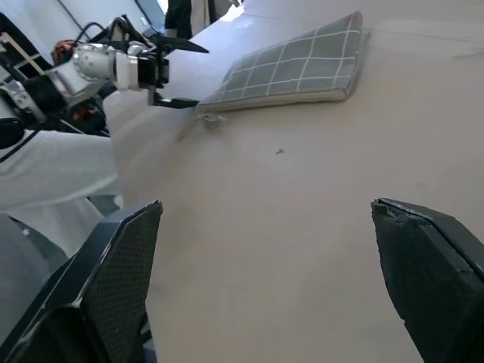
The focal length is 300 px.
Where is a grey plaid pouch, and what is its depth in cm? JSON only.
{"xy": [311, 67], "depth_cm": 34.9}
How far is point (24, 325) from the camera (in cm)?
5.4
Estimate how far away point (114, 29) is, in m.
0.567
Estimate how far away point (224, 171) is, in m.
0.324
